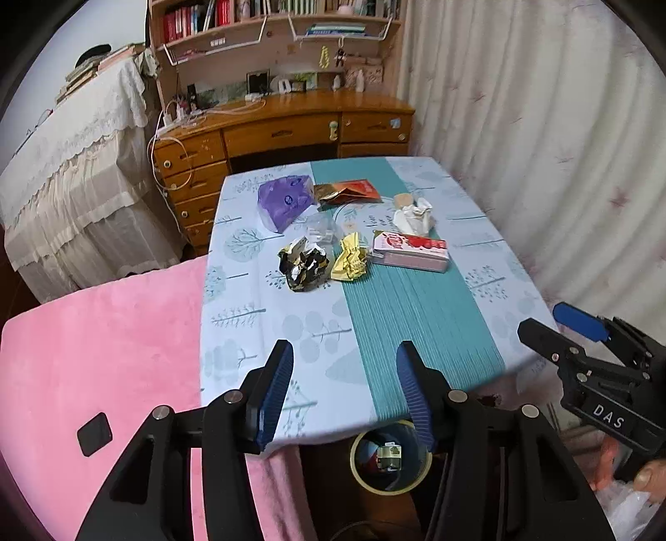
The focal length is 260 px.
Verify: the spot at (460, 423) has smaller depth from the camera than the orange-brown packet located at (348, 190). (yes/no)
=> yes
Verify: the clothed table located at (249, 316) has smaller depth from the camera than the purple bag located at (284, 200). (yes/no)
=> yes
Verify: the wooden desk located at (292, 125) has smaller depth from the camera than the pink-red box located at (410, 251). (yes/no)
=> no
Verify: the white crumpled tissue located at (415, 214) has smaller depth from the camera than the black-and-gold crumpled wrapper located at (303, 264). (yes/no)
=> no
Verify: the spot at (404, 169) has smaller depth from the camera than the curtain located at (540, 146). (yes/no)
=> no
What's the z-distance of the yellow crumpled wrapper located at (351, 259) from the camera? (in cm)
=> 43.5 cm
